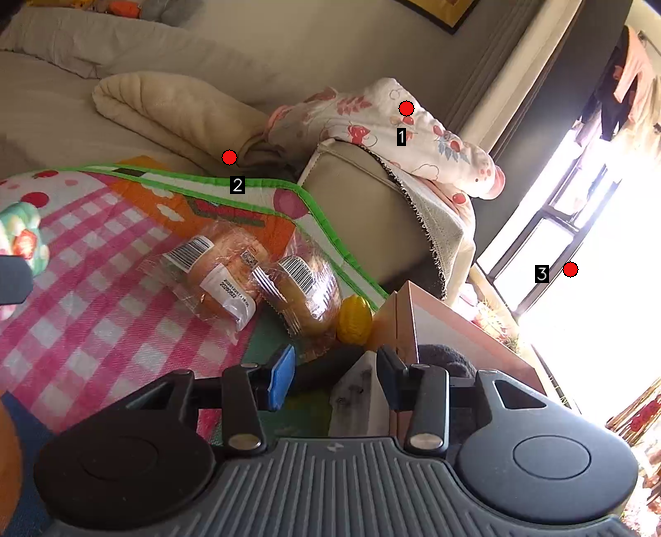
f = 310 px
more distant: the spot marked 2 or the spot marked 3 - The spot marked 3.
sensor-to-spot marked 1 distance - 0.423 m.
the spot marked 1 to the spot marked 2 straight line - 0.312 m.
